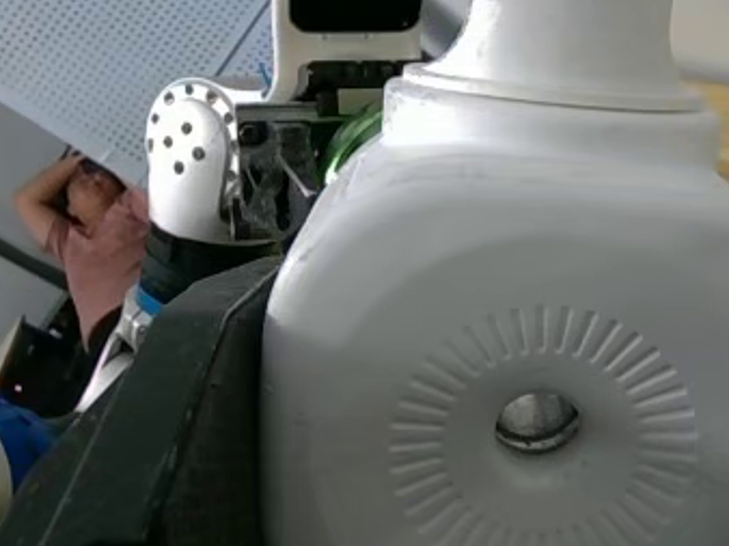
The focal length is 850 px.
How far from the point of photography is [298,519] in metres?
0.086

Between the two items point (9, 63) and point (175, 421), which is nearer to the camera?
point (175, 421)

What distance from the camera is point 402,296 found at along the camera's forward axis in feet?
0.256

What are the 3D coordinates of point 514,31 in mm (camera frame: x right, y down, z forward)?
(15, -24, 82)

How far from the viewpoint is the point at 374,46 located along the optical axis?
26.0 cm

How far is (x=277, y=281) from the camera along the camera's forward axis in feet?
0.280

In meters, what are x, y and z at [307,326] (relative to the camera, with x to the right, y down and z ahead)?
(-0.005, 0.005, 0.080)

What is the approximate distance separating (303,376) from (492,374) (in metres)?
0.018

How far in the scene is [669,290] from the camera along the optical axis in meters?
0.076

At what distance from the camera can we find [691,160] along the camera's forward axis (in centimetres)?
7.9

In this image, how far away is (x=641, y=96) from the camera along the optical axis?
0.262 feet

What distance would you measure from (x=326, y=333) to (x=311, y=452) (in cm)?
1.2

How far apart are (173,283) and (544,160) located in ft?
1.016

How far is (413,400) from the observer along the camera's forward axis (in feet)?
0.267

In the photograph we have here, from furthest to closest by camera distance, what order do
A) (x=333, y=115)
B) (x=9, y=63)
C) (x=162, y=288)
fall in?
(x=9, y=63)
(x=162, y=288)
(x=333, y=115)

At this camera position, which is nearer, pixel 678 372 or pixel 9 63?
pixel 678 372

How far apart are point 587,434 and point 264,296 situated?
3.6 cm

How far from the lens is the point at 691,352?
7.7 centimetres

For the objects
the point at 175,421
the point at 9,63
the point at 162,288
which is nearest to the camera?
the point at 175,421

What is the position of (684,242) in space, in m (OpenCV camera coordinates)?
(0.029, -0.003, 0.075)

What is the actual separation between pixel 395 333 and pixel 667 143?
0.104ft

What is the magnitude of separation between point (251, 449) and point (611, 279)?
1.50 inches

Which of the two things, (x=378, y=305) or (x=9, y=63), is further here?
(x=9, y=63)
